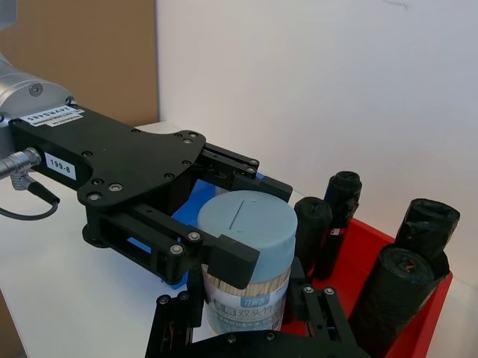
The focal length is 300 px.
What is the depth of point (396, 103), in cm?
43.3
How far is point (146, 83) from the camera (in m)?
0.816
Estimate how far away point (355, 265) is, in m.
0.443
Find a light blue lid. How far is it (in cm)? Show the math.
Location: (258, 219)
Edges: (223, 194), (290, 264)
Apparent size = sqrt((290 - 223)^2 + (264 - 194)^2) = 97 px
True size: about 4.5 cm
Distance = focal length * true size / apparent size = 300 * 4.5 / 97 = 13.9 cm
